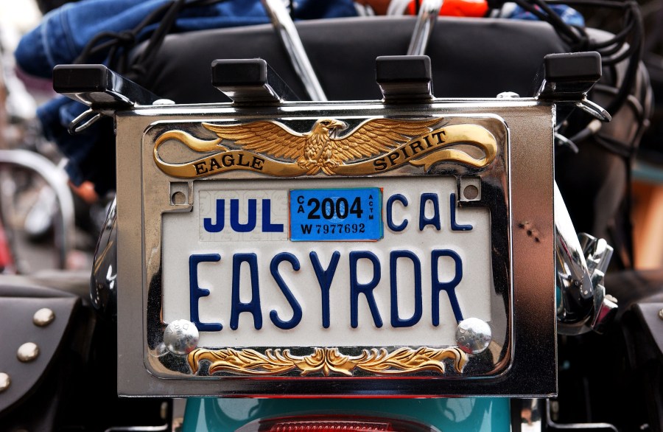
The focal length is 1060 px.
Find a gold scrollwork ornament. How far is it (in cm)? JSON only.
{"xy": [327, 147], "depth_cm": 53.9}
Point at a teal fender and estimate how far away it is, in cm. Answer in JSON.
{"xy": [398, 408], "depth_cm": 57.5}
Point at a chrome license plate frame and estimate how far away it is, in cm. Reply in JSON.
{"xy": [385, 164], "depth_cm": 53.7}
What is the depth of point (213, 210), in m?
0.55
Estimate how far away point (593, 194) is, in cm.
74.9
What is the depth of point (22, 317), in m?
0.61
